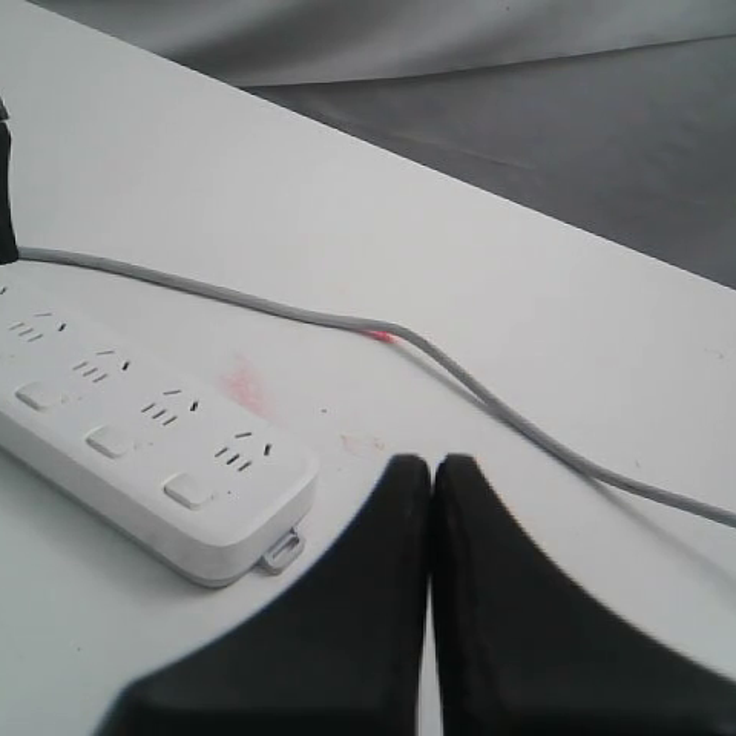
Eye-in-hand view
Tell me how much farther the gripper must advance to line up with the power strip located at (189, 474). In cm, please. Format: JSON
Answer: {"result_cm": 16.7}
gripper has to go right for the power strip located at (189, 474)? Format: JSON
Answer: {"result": false}
